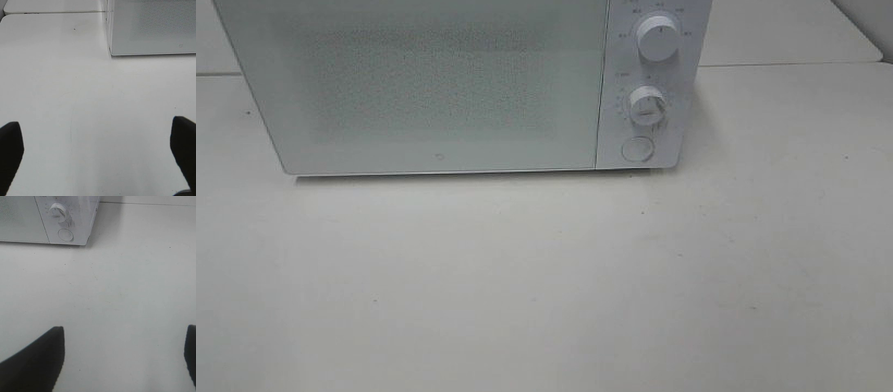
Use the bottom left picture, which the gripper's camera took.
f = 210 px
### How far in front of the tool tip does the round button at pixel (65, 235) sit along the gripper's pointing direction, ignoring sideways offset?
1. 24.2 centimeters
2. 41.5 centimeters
2

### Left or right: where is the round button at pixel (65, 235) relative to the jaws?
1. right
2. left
2

